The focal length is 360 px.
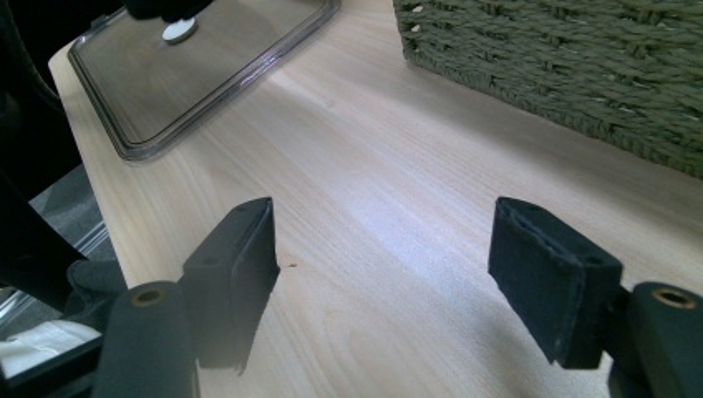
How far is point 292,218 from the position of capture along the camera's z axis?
17.9 cm

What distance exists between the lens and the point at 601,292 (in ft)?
0.21

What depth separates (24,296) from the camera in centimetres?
115.0

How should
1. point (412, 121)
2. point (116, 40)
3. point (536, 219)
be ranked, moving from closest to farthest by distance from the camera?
point (536, 219)
point (412, 121)
point (116, 40)

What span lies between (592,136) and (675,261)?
0.187ft

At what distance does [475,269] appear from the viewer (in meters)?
0.14

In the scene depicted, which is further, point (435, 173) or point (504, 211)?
point (435, 173)

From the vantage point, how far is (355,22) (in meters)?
0.26

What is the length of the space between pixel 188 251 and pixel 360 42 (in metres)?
0.17

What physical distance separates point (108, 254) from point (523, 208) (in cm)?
135.7

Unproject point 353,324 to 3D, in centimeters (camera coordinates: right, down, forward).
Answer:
(0.1, 4.9, 14.0)

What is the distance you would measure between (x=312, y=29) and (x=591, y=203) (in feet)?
0.73

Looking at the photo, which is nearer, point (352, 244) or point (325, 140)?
point (352, 244)

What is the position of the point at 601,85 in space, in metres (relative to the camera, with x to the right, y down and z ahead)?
(0.093, -0.042, 0.133)

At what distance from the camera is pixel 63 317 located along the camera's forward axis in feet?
0.98

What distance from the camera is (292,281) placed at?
16.0cm

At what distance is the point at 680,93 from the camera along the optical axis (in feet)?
0.38

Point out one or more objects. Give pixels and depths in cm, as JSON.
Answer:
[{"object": "table", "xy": [390, 166], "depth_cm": 17.7}]
